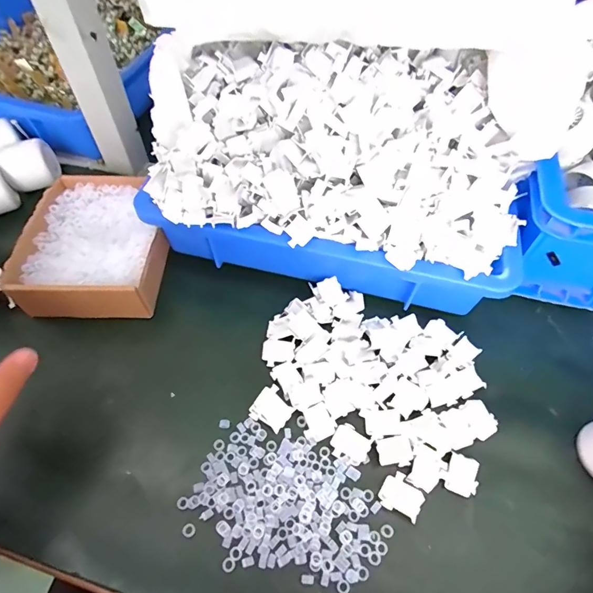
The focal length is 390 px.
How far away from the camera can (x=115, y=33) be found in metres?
0.682

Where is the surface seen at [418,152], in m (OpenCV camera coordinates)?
(0.109, -0.128, 0.347)

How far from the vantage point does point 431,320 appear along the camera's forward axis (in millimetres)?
394

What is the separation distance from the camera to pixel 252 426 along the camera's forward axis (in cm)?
34.7

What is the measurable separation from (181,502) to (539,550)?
28.4 cm

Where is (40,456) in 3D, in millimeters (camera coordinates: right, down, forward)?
(-222, 138, 336)

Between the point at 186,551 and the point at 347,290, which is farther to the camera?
the point at 347,290

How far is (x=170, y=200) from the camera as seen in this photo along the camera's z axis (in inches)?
14.55

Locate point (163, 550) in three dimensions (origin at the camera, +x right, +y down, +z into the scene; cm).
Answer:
(-10.1, 19.4, 29.6)

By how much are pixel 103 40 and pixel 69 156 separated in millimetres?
180

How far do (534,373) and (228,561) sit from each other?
323 mm

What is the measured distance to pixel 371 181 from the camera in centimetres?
34.6

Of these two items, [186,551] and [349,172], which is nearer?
[186,551]

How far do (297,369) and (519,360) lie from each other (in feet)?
0.730

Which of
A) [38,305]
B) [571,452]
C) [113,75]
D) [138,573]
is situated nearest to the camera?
[138,573]

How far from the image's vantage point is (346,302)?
0.414 meters

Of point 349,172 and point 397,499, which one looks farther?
point 349,172

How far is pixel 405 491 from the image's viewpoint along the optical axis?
1.040ft

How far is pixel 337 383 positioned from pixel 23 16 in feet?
2.841

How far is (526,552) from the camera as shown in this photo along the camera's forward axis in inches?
11.87

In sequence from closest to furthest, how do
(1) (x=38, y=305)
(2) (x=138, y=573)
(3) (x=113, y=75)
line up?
(2) (x=138, y=573) < (1) (x=38, y=305) < (3) (x=113, y=75)

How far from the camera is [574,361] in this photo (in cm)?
38.9

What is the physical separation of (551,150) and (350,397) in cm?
28.4
